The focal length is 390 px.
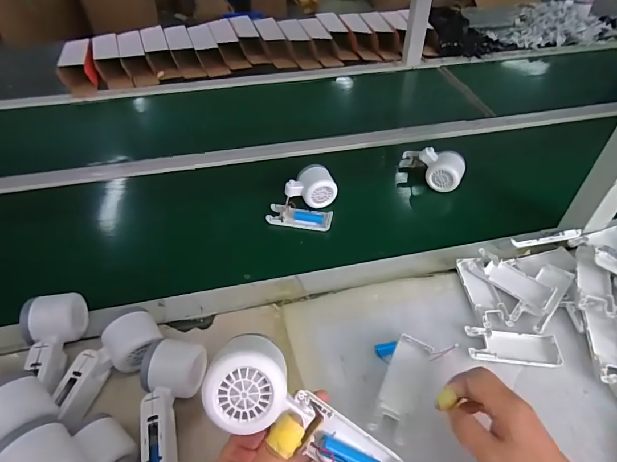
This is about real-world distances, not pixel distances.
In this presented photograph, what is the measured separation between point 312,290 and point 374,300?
84mm

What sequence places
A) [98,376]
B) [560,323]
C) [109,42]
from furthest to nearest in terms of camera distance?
[109,42] → [560,323] → [98,376]

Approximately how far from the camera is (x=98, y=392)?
43.0 centimetres

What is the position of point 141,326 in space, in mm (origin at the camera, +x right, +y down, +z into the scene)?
(-194, 111, 451)

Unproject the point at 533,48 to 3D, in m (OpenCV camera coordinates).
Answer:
(0.614, -0.498, 1.063)

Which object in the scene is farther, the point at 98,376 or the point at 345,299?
the point at 345,299

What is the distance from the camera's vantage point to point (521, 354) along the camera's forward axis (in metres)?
0.46

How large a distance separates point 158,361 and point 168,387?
0.096ft

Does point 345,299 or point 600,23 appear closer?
point 345,299

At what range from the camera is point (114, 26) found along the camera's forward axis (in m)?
2.07

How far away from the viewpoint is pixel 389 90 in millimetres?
1048

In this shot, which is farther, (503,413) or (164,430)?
(164,430)

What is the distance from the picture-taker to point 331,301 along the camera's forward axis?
515mm

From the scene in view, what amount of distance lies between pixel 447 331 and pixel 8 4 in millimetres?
2319

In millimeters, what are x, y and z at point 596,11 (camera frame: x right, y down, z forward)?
(903, -690, 1221)

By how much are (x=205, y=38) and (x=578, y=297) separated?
1.00 metres

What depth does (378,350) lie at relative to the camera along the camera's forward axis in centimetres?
46.6

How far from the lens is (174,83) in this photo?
98.2 cm

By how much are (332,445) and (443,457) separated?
16.5 centimetres

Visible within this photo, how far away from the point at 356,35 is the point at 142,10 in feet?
5.33

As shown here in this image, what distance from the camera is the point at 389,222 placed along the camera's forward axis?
0.71m

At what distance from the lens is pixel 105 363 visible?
436mm

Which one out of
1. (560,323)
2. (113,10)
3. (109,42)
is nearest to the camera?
(560,323)
